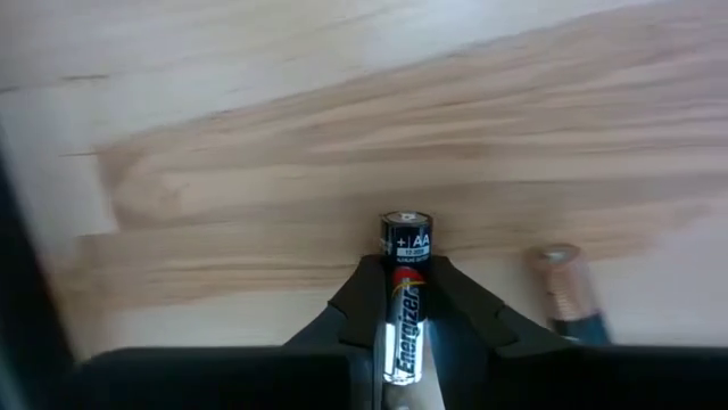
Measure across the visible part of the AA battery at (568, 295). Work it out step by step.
Physical span ≈ 1.2 cm
Endpoints: (545, 306), (590, 287)
Apparent span = √((590 − 545)² + (306 − 287)²) = 49 px
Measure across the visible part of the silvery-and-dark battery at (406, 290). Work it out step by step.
Physical span ≈ 4.7 cm
Endpoints: (406, 212), (406, 384)
Apparent span = 384 − 212 = 172 px
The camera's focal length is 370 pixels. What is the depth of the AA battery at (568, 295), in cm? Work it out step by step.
Depth = focal length × physical span / apparent span = 370 × 1.2 / 49 = 9.1 cm
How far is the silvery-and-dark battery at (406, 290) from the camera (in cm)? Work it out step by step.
Depth = focal length × physical span / apparent span = 370 × 4.7 / 172 = 10.1 cm
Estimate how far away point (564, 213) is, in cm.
9.4
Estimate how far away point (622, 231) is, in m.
0.09
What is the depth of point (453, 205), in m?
0.10
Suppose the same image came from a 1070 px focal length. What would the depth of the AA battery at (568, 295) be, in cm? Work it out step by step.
Depth = focal length × physical span / apparent span = 1070 × 1.2 / 49 = 26.2 cm
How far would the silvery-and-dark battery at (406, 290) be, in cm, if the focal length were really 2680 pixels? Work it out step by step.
Depth = focal length × physical span / apparent span = 2680 × 4.7 / 172 = 73.2 cm
